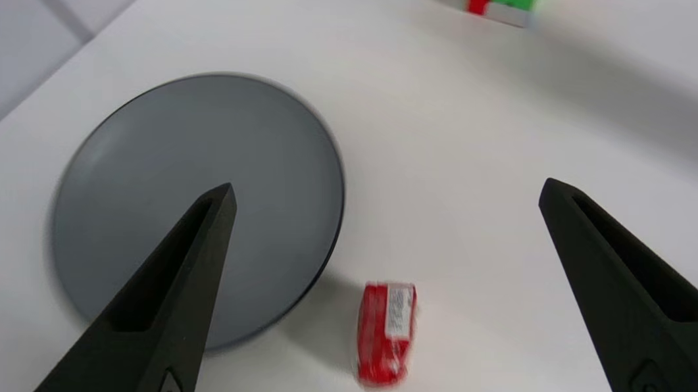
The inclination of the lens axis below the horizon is 66°.
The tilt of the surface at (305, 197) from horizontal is 5°.
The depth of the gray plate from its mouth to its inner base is 12 mm.
